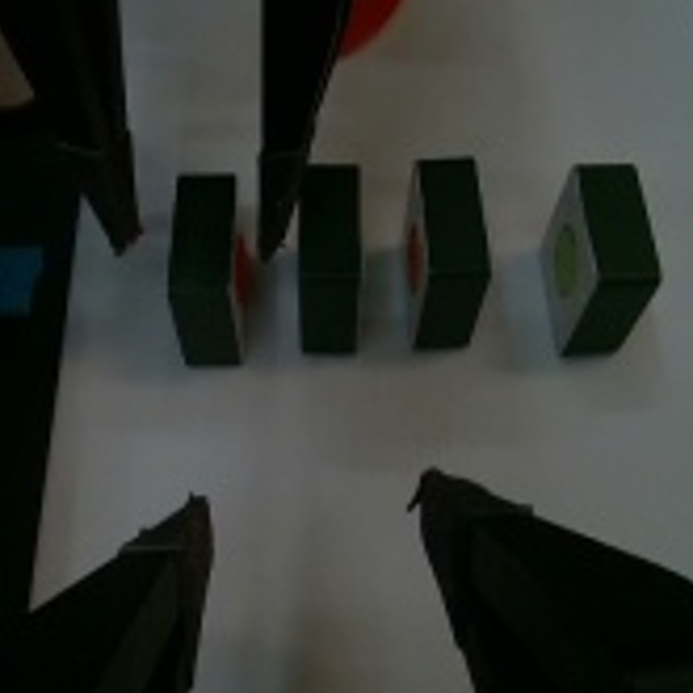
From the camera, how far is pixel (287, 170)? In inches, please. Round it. Around 7 in.
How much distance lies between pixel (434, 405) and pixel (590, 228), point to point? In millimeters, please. The distance is about 60 mm.
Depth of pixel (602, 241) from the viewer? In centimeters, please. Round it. 19 cm.
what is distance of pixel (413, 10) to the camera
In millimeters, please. 275 mm from the camera.
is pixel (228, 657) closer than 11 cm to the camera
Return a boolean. false
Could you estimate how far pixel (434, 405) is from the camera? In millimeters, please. 210 mm from the camera.
